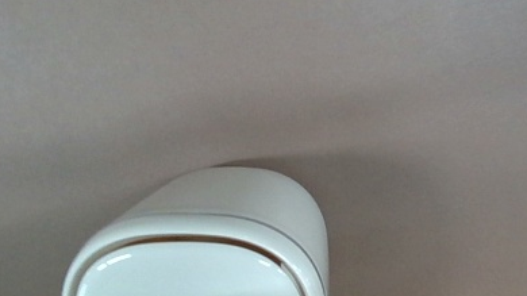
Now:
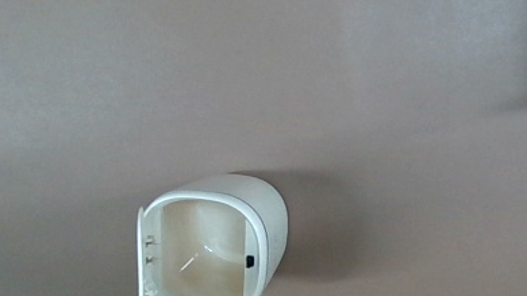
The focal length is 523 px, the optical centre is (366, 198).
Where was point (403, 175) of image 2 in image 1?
[514, 144]
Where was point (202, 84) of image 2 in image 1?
[156, 11]
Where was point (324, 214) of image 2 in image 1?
[386, 218]
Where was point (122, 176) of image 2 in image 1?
[32, 185]
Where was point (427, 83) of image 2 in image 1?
out of view
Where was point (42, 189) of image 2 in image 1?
out of view
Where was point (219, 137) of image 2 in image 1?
[197, 104]
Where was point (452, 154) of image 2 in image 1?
out of view
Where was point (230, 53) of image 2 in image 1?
out of view
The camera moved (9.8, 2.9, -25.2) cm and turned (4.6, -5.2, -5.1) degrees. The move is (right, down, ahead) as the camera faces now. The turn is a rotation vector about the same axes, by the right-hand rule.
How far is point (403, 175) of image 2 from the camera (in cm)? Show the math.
Match in image 1: (514, 144)
Lens distortion: small
Corrected for the turn = (514, 144) rotated by (-4.6, 5.2, 5.1) degrees = (568, 201)
Disparity in x = 568 - 403 = 165 px
Pixels from centre = 568 - 366 = 202 px
Depth = (focal length × move right - pixels from centre × move ahead) / disparity = (523 × 9.8 - 202 × (-25.2)) / 165 = (5125.4 - (-5090.4)) / 165 = 10215.8 / 165 = 61.9 cm
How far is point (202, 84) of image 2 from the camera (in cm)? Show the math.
Match in image 1: (156, 11)
Lens distortion: small
Corrected for the turn = (156, 11) rotated by (-4.6, 5.2, 5.1) degrees = (228, 47)
Disparity in y = 47 - 84 = -37 px
Pixels from centre = 47 - 198 = -151 px
Depth = (focal length × move down - pixels from centre × move ahead) / disparity = (523 × 2.9 - (-151) × (-25.2)) / (-37) = (1516.7 - 3805.2) / (-37) = -2288.5 / (-37) = 61.9 cm
